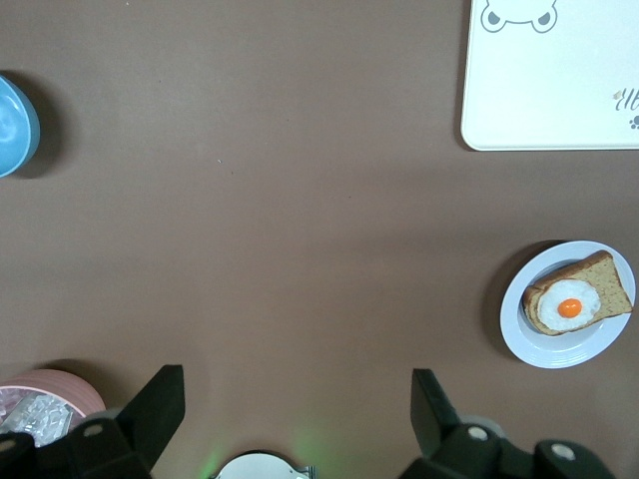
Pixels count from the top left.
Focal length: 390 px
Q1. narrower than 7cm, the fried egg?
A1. No

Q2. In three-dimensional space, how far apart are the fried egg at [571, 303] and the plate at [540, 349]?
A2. The actual distance between the fried egg at [571, 303] and the plate at [540, 349] is close to 9.5cm.

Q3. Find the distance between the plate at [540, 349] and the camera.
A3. Relative to the camera, the plate at [540, 349] sits at a depth of 63.4cm.

